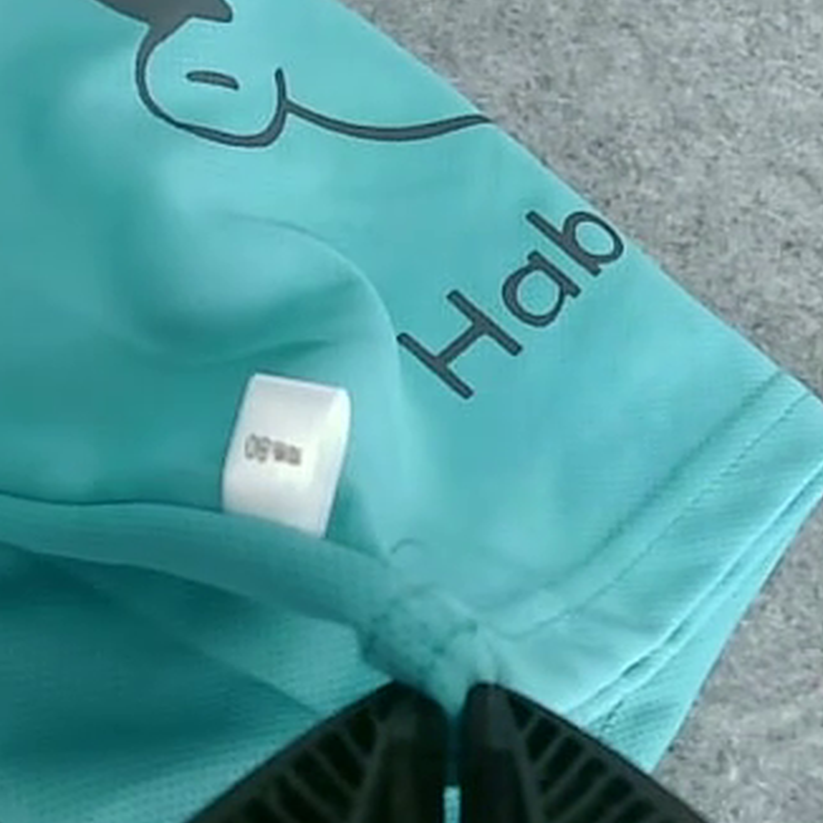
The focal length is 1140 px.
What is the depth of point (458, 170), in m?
0.202
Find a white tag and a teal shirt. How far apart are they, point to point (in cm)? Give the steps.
White tag: pixel (289, 445), depth ≈ 15.3 cm
Teal shirt: pixel (104, 175), depth ≈ 17.7 cm
Difference across the image ≈ 5.4 cm
Depth difference = 17.7 − 15.3 = 2.4 cm
Distance = √(difference across the image² + depth difference²) = √(5.4² + 2.4²) = 5.9 cm
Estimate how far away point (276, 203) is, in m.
0.186
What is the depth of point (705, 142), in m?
0.263
